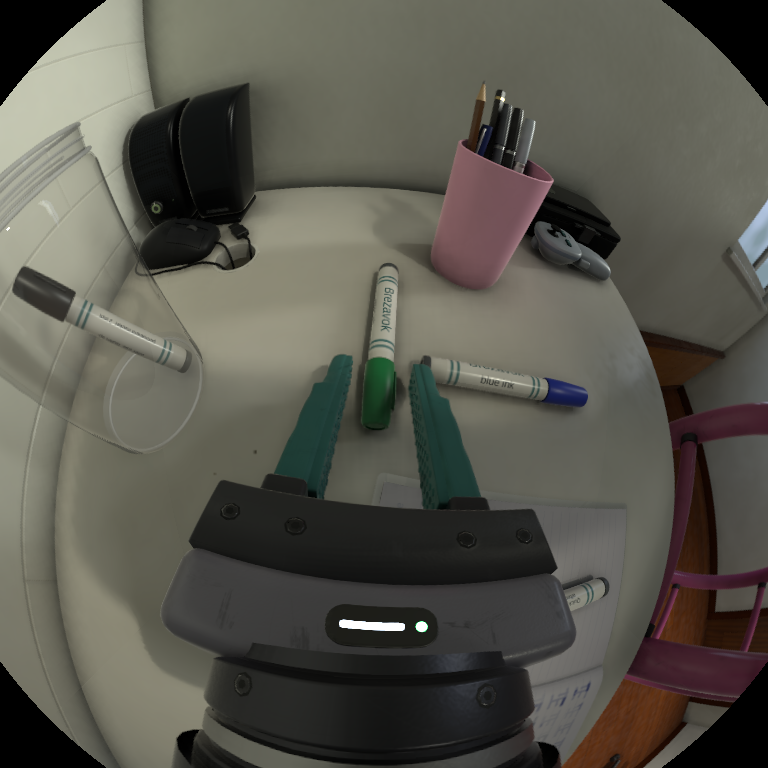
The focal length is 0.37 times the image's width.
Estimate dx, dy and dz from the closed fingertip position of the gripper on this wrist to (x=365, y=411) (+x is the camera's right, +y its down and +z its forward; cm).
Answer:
(-0.9, 2.3, -0.4)

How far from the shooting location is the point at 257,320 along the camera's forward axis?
20.3cm

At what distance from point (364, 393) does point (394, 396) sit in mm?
18

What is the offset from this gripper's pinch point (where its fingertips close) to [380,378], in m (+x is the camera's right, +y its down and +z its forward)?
(0.000, 0.004, 0.002)

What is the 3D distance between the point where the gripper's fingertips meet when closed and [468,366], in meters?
0.061

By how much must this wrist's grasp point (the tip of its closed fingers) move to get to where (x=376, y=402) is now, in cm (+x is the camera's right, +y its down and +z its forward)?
(-0.3, 1.8, -0.4)

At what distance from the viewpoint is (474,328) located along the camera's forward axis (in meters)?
0.223

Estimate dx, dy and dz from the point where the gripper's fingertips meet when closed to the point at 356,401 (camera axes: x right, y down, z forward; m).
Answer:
(-0.016, 0.018, 0.015)

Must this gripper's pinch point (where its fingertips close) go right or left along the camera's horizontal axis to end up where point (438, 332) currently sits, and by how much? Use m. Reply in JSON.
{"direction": "right", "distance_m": 0.044}

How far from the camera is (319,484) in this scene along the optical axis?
3.11 inches

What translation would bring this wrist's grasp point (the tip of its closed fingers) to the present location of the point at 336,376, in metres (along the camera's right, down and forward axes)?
(-0.021, 0.003, -0.032)

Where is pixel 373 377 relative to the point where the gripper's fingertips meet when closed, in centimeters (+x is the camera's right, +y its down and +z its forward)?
(-0.5, 0.3, 0.3)

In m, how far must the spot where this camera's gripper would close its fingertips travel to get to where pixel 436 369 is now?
0.038

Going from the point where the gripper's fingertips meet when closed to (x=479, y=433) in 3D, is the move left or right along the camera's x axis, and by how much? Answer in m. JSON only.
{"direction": "right", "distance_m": 0.066}

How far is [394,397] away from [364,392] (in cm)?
1.8

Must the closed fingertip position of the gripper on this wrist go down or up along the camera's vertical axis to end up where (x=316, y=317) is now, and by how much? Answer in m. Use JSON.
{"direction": "up", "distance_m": 0.044}

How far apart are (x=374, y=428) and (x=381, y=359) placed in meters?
0.043

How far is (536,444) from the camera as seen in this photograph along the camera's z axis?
0.183 m

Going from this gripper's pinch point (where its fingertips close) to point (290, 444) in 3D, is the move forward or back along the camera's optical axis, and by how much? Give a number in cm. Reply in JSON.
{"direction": "back", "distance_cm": 7.9}

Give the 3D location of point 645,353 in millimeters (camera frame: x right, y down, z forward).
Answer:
(332, -39, 254)
